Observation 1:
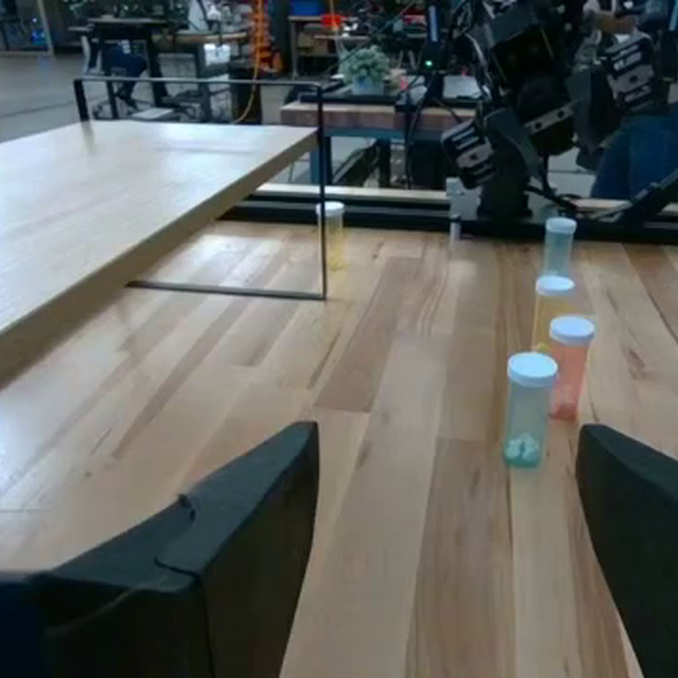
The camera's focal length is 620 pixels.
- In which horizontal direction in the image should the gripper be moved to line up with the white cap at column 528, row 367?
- right
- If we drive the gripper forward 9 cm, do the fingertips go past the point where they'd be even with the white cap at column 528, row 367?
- no
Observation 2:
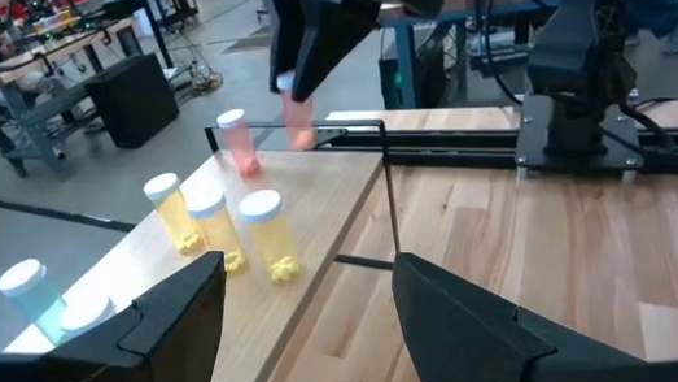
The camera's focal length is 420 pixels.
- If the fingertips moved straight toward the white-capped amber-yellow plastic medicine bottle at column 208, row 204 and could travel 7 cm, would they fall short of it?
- yes
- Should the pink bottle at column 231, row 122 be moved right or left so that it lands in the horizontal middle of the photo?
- right
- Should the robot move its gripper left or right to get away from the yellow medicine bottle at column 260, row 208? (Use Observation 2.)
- right
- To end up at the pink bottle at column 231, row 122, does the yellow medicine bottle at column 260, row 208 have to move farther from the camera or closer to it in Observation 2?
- farther
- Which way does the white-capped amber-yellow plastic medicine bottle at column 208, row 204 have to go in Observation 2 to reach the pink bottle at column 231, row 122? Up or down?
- up
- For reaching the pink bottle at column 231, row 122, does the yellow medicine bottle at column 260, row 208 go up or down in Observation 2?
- up
